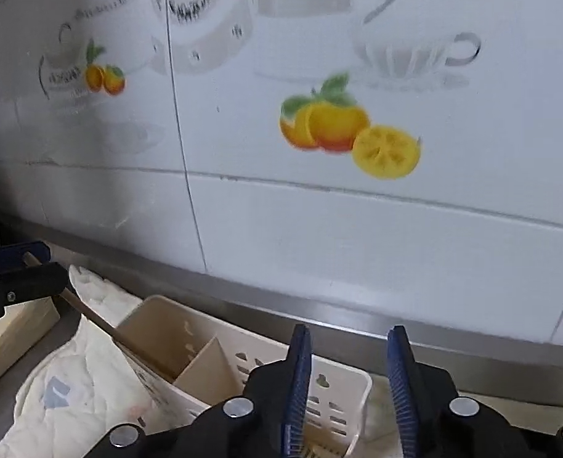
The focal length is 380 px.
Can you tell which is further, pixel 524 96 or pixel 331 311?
pixel 331 311

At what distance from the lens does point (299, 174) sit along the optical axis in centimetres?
28.0

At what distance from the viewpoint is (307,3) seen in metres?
0.21

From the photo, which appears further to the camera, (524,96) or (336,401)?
(336,401)

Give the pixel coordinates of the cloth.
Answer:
(38, 439)

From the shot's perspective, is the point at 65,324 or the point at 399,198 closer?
the point at 399,198

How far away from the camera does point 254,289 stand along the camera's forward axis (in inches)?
14.09

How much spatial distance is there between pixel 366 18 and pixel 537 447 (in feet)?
0.75

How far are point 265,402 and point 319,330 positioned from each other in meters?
0.23

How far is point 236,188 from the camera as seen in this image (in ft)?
1.03

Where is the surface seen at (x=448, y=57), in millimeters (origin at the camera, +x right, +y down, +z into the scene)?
(94, -104, 192)

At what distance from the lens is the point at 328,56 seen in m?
0.23

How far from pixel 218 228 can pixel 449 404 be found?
0.951ft

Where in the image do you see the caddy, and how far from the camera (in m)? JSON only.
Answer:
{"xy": [328, 390], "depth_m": 0.247}

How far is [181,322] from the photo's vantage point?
1.004 feet

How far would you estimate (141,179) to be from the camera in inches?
14.30

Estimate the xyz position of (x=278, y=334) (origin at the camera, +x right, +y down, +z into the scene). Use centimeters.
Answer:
(-0.5, 9.5, 33.6)

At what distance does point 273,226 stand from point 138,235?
0.602 ft

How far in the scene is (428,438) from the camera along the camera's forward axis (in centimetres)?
6.8
